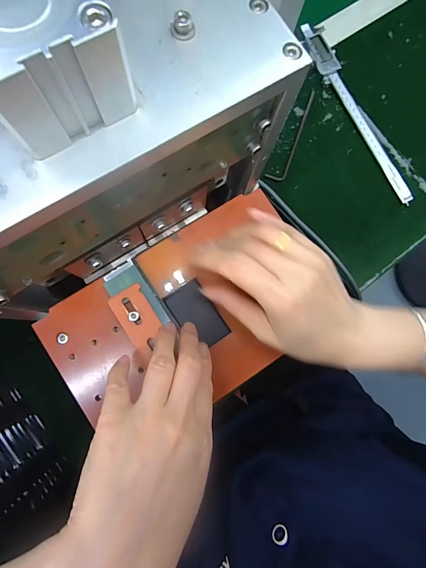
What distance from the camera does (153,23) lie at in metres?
0.15

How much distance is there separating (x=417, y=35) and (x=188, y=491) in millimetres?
645

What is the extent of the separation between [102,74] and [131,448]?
17.2 centimetres

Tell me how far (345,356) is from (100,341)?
19.4 centimetres

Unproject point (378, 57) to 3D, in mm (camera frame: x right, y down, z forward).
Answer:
(243, -331, 451)

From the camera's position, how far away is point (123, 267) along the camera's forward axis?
0.26m

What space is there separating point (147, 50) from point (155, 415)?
18.9 cm

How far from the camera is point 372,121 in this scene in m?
0.43

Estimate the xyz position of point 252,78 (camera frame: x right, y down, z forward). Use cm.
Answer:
(1.9, -10.0, 15.0)

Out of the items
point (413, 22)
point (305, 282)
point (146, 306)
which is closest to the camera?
point (305, 282)

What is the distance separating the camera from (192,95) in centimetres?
14.5

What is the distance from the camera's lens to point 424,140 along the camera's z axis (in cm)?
43.4

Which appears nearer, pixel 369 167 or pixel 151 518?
pixel 151 518

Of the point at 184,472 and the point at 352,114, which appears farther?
the point at 352,114

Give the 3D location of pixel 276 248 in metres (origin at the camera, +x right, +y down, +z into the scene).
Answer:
(0.044, -0.024, 0.211)

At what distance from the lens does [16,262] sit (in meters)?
0.18

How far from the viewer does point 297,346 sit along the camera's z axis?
216 mm

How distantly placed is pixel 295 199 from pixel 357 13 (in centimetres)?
31.1

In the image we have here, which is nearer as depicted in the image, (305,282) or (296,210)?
(305,282)

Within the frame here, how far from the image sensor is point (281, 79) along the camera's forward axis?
0.495 ft

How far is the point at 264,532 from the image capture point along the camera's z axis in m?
0.22

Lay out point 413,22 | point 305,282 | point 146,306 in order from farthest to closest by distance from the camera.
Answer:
point 413,22 > point 146,306 > point 305,282

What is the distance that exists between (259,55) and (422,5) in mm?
534
